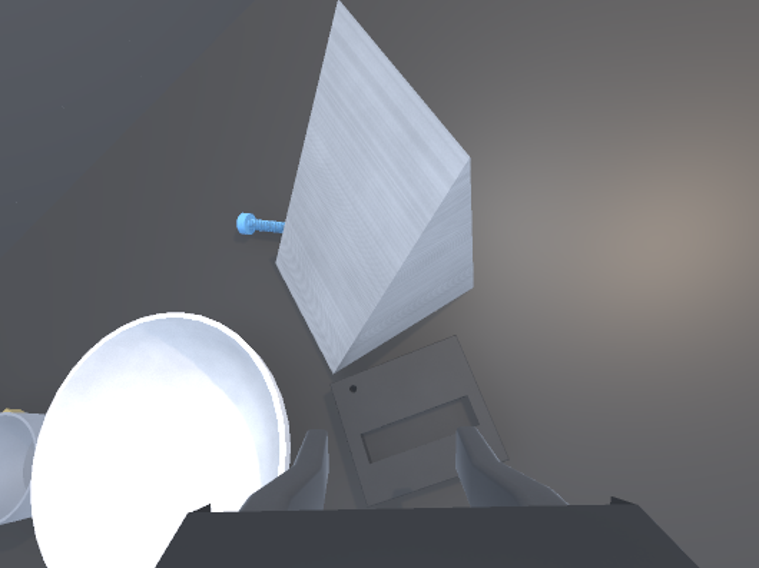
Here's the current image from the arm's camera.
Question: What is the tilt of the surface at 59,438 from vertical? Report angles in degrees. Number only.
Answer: 15

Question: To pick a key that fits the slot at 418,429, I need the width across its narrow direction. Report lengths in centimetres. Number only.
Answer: 1.7

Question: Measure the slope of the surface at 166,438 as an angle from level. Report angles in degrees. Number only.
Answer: 6

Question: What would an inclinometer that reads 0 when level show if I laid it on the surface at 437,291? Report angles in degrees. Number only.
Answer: 90

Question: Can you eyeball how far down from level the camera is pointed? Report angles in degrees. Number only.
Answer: 67

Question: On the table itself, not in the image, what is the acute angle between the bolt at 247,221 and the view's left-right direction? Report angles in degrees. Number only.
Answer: 13

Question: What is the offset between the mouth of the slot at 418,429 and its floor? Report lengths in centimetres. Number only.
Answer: 0.7

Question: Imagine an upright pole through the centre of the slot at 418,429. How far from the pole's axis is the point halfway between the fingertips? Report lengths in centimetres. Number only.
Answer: 0.7

